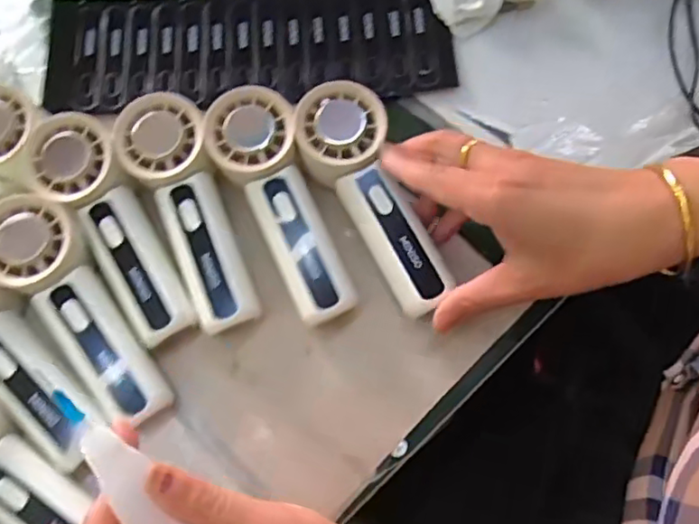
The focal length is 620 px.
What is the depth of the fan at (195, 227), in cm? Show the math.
Opposite edges: (143, 95), (230, 328)
Real size ≈ 16.2 cm
Size in pixels = sqrt((230 - 143)^2 + (328 - 95)^2) = 249 px
Distance from the camera = focal length * real size / size in pixels = 620 * 16.2 / 249 = 40.3 cm
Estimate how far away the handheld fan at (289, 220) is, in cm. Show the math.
Opposite edges: (234, 88), (315, 326)
Real size ≈ 16.3 cm
Size in pixels = sqrt((315 - 234)^2 + (326 - 88)^2) = 251 px
Distance from the camera = focal length * real size / size in pixels = 620 * 16.3 / 251 = 40.3 cm
